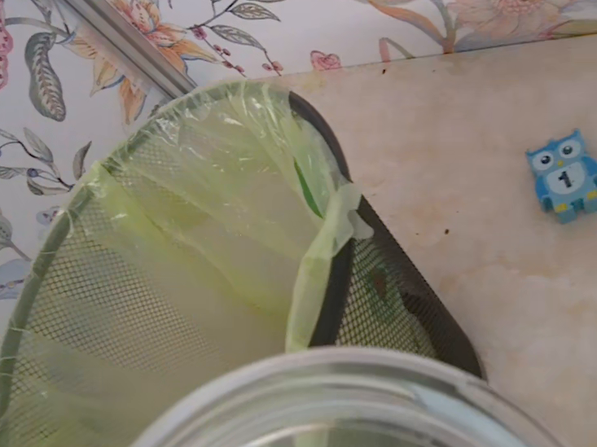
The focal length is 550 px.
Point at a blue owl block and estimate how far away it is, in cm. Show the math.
Location: (571, 182)
Opposite edges: (551, 141), (583, 212)
Span in pixels = √((583 - 551)² + (212 - 141)²) = 78 px
True span ≈ 6.6 cm
Distance from the camera = focal length · true span / span in pixels = 550 · 6.6 / 78 = 46.5 cm
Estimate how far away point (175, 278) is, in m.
0.391
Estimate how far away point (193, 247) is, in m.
0.385
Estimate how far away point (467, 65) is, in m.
0.589
